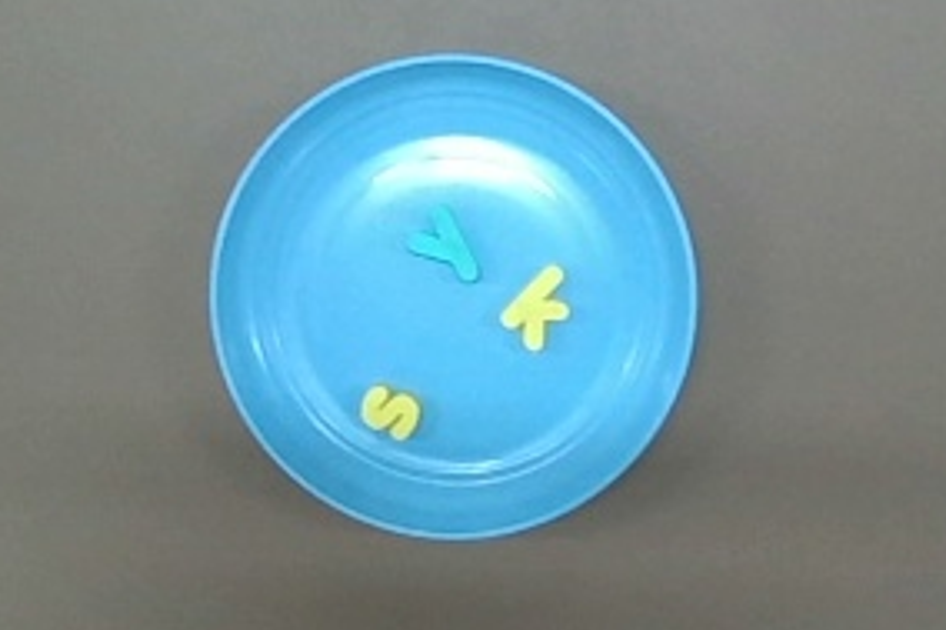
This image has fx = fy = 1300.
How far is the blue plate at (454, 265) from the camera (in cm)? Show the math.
True span: about 19.6 cm
Opposite edges: (211, 298), (694, 298)
Apparent span = 694 - 211 = 483 px
Distance from the camera = focal length * true span / apparent span = 1300 * 19.6 / 483 = 52.8 cm
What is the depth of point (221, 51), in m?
0.537
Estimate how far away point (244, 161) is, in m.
0.542
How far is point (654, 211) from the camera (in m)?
0.523
